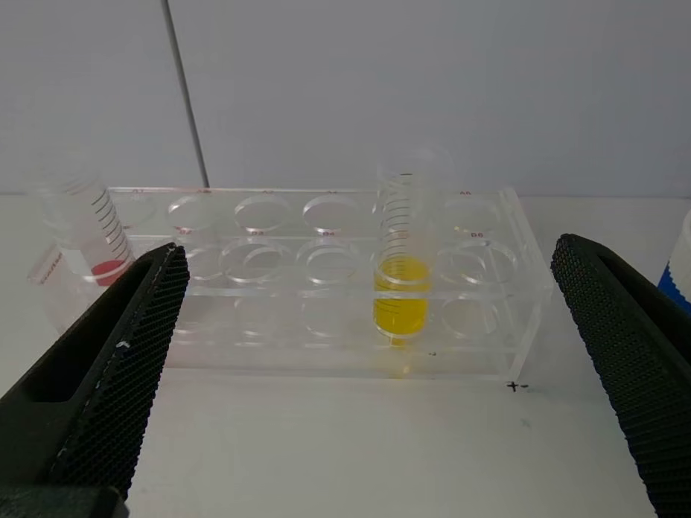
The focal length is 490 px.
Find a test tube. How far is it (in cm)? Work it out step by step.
Position in the image: (79, 210)
Opposite edges: (53, 234), (113, 203)
Size in pixels = √((113 − 53)² + (234 − 203)²) = 68 px
Real size ≈ 2.8 cm
Depth = focal length × real size ÷ size in pixels = 490 × 2.8 ÷ 68 = 20.2 cm
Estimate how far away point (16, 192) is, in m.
0.402
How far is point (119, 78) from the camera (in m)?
0.332
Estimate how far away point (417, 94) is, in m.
0.333
